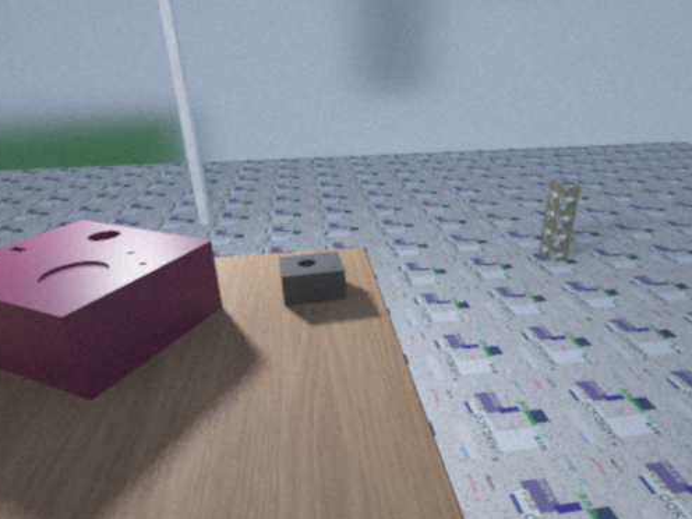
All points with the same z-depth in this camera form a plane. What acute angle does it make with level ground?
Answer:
67 degrees.
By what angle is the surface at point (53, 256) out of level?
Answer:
0 degrees.
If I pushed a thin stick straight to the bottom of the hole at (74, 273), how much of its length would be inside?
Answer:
0.3 cm.
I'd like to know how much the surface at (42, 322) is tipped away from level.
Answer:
90 degrees.
